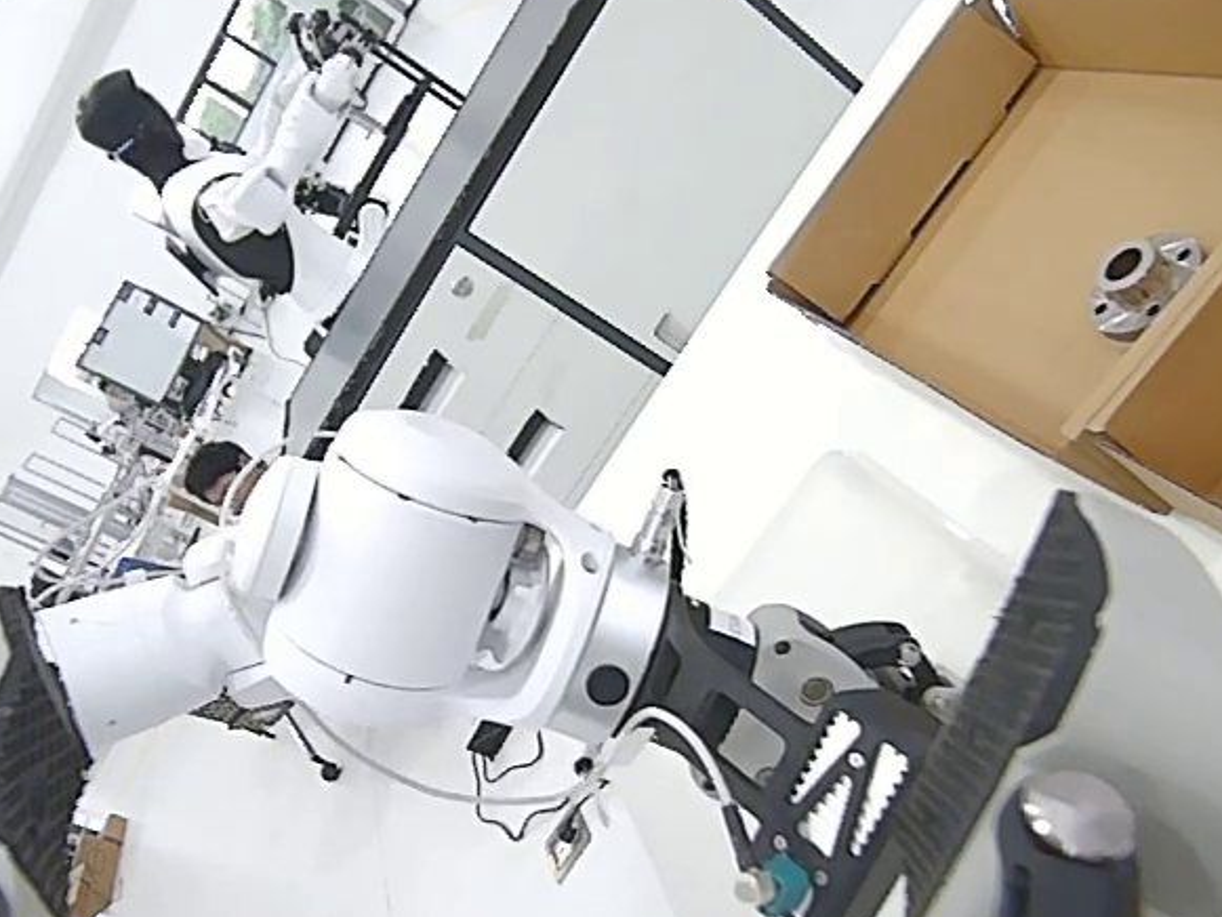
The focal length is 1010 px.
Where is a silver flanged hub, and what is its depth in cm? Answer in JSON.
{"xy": [1136, 282], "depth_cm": 45.6}
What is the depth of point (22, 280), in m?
4.94
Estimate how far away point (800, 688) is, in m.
0.35
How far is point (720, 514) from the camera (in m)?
0.71
